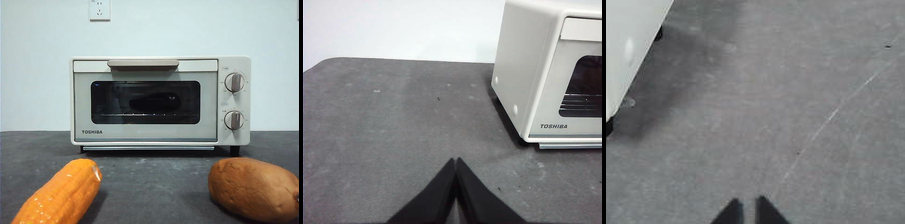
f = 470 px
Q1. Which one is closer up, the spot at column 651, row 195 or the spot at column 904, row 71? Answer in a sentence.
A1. Of the spot at column 651, row 195 and the spot at column 904, row 71, the shallower in depth is the spot at column 651, row 195.

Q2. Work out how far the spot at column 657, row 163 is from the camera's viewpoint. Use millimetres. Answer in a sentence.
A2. The spot at column 657, row 163 is at a depth of 302mm.

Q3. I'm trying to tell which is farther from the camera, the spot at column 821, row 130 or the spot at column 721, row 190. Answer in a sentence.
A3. Of the spot at column 821, row 130 and the spot at column 721, row 190, the one sitting further away is the spot at column 821, row 130.

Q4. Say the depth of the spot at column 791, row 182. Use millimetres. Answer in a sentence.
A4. Seen from the camera, the spot at column 791, row 182 lies at a depth of 296mm.

